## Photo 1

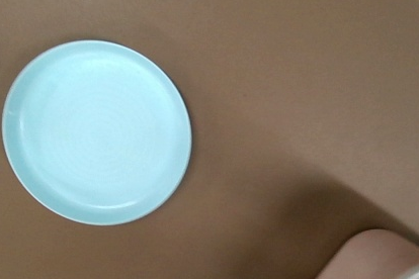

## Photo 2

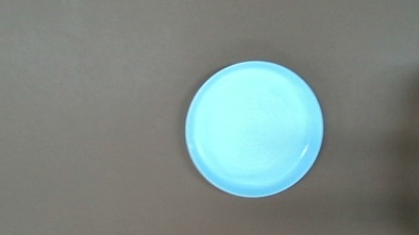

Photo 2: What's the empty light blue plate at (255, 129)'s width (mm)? Approx. 189 millimetres.
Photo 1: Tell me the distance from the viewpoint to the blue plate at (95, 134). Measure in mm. Approx. 406 millimetres.
